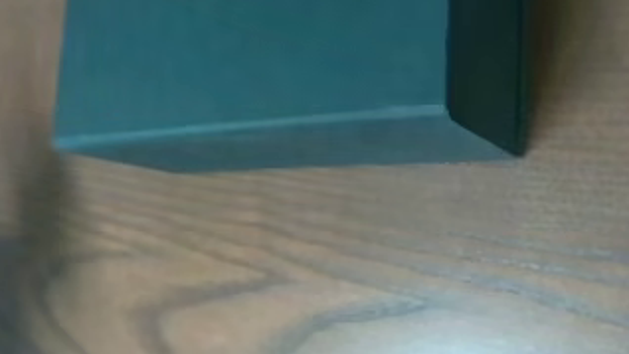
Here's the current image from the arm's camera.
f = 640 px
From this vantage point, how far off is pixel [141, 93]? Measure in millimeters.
278 mm
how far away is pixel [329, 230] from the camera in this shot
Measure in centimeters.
31.3 cm
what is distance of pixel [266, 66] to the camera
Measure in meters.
0.239 m
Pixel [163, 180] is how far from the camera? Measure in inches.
15.2 in
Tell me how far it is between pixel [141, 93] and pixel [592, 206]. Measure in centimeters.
19.0 cm
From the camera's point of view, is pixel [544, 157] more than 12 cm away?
yes
